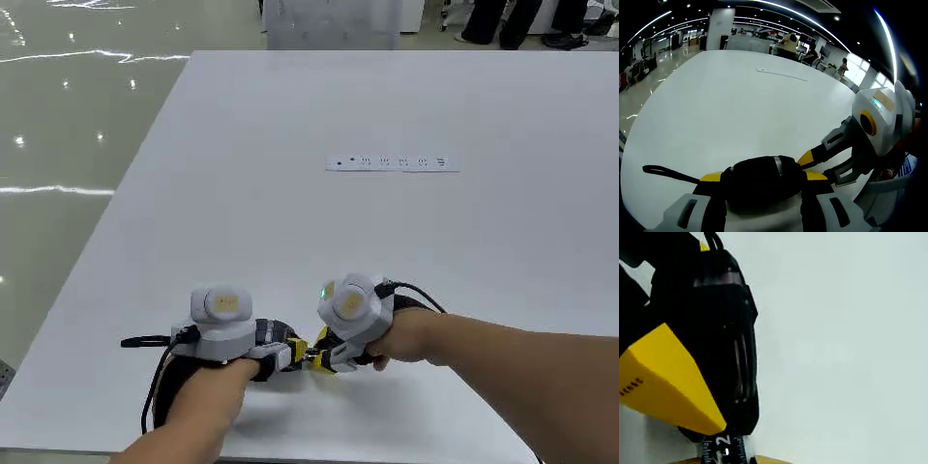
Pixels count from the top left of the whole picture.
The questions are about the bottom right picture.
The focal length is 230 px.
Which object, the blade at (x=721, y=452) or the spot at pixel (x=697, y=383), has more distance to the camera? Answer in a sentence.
Measured from the camera, the farther of the blade at (x=721, y=452) and the spot at pixel (x=697, y=383) is the blade at (x=721, y=452).
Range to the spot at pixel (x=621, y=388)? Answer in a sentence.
The spot at pixel (x=621, y=388) lies at roughly 6.2 centimeters from the camera.
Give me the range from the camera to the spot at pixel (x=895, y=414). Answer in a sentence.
The distance between the lens and the spot at pixel (x=895, y=414) is 14.9 centimeters.
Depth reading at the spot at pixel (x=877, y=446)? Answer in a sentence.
Looking through the camera, the spot at pixel (x=877, y=446) is about 13.5 centimeters away.
